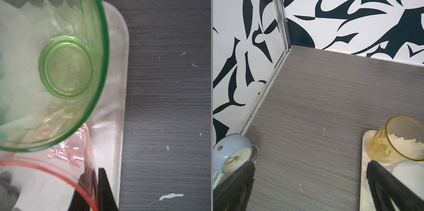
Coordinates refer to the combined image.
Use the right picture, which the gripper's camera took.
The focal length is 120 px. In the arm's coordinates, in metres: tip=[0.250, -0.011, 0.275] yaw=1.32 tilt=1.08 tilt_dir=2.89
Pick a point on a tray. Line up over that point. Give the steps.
Tray: pixel (363, 164)
Spot straight below the gripper: (309, 183)
Offset right in the image ≈ 0.147 m
Offset up in the image ≈ 0.039 m
Image right, in the arm's axes = (cos(yaw), sin(yaw)) = (cos(1.32), sin(1.32)) = (0.248, 0.969)
Image up, in the arm's axes = (-sin(yaw), cos(yaw)) = (-0.969, 0.248)
Move = offset right × image right + offset up × image up = 0.147 × (0.248, 0.969) + 0.039 × (-0.969, 0.248) = (-0.001, 0.152) m
Goal = tip + move = (0.250, -0.011) + (-0.001, 0.152) = (0.249, 0.141) m
Length of the move = √((-0.001)² + 0.152²) = 0.152 m
Lined up before the move (within 0.02 m)? 0.152 ≥ 0.02, so no
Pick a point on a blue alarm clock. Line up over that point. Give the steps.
Blue alarm clock: pixel (231, 157)
Spot straight below the gripper: (309, 183)
Offset right in the image ≈ -0.179 m
Offset up in the image ≈ 0.047 m
Image right, in the arm's axes = (cos(yaw), sin(yaw)) = (cos(1.32), sin(1.32)) = (0.248, 0.969)
Image up, in the arm's axes = (-sin(yaw), cos(yaw)) = (-0.969, 0.248)
Move = offset right × image right + offset up × image up = -0.179 × (0.248, 0.969) + 0.047 × (-0.969, 0.248) = (-0.090, -0.162) m
Goal = tip + move = (0.250, -0.011) + (-0.090, -0.162) = (0.160, -0.173) m
Length of the move = √((-0.090)² + (-0.162)²) = 0.185 m
Lined up before the move (within 0.02 m)? 0.185 ≥ 0.02, so no
